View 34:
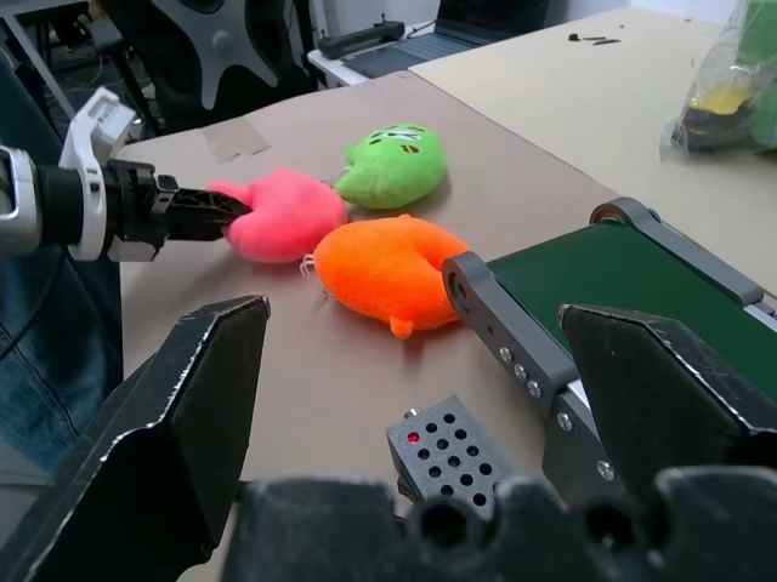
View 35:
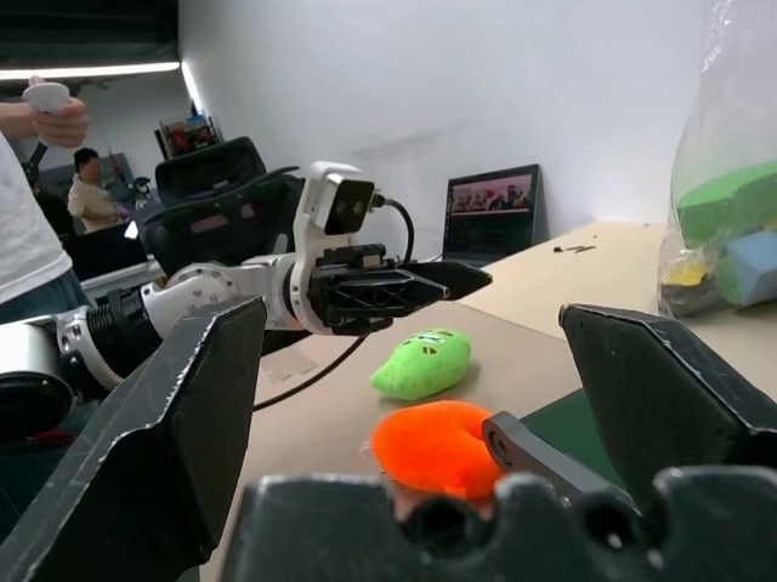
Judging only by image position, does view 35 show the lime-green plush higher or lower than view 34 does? lower
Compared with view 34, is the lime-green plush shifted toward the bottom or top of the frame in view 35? bottom
